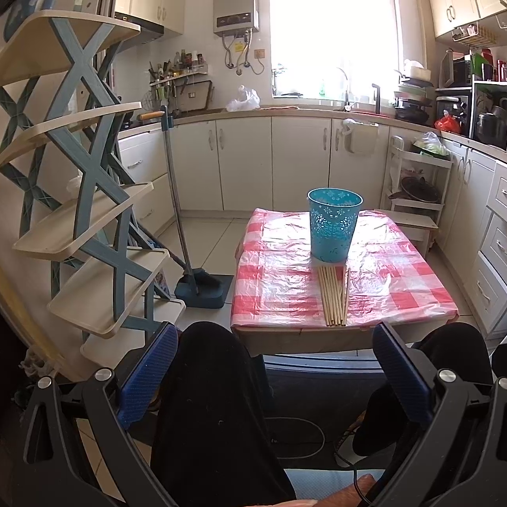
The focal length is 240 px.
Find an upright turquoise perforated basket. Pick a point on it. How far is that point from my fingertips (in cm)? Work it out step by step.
Where the fingertips would meet: pixel (272, 318), depth ~ 13.1 cm
Upright turquoise perforated basket: pixel (334, 223), depth ~ 54.1 cm
Ahead = object depth - fingertip depth = 54.1 - 13.1 = 41.0 cm
Right of the fingertips ~ 14.2 cm
Down from the fingertips ~ -10.8 cm
Straight-line distance = sqrt(ahead**2 + right**2 + down**2) = sqrt(41.0**2 + 14.2**2 + (-10.8)**2) = 44.7 cm
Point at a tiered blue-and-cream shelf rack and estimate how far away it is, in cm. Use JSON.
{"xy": [93, 178], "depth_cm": 26.4}
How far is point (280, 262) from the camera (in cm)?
60.9
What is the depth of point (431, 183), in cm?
131.3
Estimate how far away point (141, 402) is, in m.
0.069
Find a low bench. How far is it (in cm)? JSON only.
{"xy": [275, 275], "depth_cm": 56.3}
